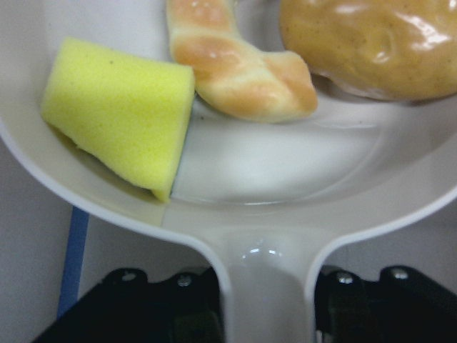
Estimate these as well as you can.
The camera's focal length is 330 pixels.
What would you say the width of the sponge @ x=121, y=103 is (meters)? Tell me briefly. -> The true width of the sponge @ x=121, y=103 is 0.061 meters.
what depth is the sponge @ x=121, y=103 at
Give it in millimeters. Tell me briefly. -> The range from the camera to the sponge @ x=121, y=103 is 141 millimeters.
